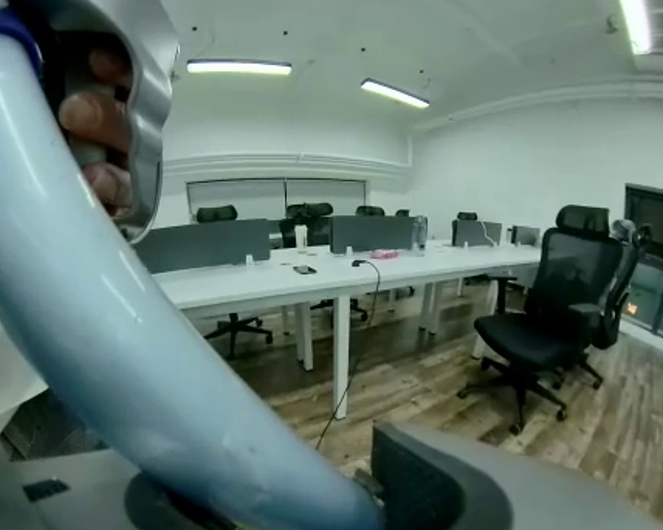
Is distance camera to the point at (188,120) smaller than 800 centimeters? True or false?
True
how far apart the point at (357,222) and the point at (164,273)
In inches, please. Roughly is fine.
49 inches
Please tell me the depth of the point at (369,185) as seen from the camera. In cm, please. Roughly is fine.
527 centimeters
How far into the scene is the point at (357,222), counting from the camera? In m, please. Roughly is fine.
1.60 meters
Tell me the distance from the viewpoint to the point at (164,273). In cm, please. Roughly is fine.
117 centimeters
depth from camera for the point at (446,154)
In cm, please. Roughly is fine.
438 centimeters
